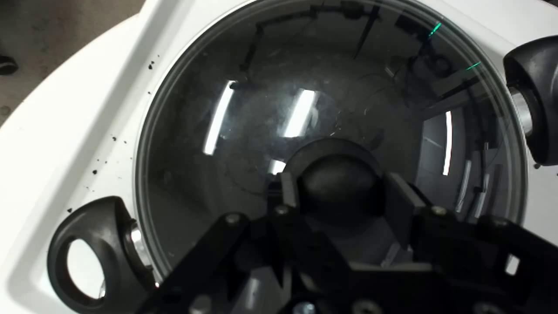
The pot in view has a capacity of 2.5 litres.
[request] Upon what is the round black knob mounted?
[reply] On the glass lid.
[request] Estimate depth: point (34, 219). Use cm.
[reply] 32.7cm
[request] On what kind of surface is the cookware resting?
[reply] It is resting on a white surface with small dark specks on it.
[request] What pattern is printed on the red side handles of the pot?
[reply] The side handles are black and plain.
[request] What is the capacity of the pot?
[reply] 2.5 litres.
